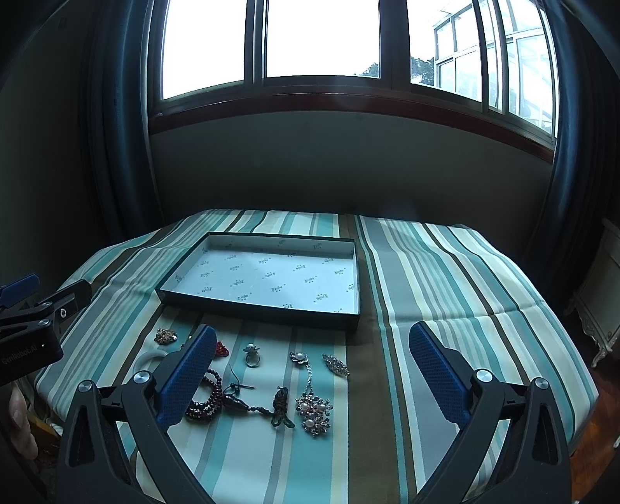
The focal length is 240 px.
Which of the point at (269, 208) and the point at (339, 298) is at the front, depth-wise?
=> the point at (339, 298)
The point at (227, 395) — depth?
=> 0.218 metres
Could you estimate how far the point at (208, 93) is from the camera?
=> 0.804 metres
For the log: distance between the point at (208, 93) and the point at (227, 395)?
=> 1.093 metres
Find the distance between the point at (350, 112) and the camera.
=> 0.751 metres
Using depth, how far is the point at (350, 112) from the point at (452, 155)?
=> 0.441 metres
How far do you reckon the point at (269, 208) is from the point at (402, 448)?
=> 0.931 metres
